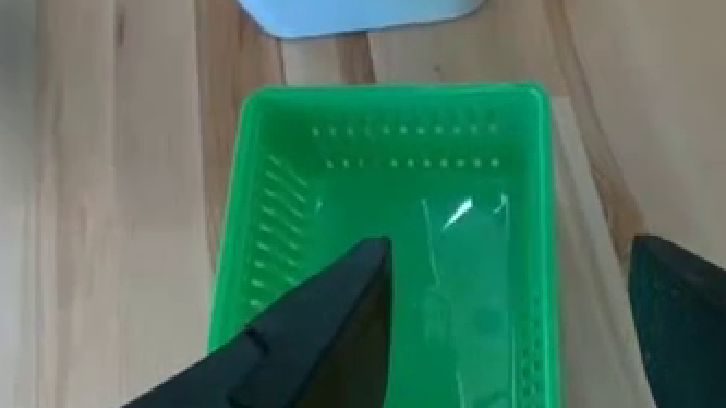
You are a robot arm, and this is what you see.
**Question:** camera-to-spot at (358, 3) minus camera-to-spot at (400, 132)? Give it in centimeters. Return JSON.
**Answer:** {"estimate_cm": 4.5}

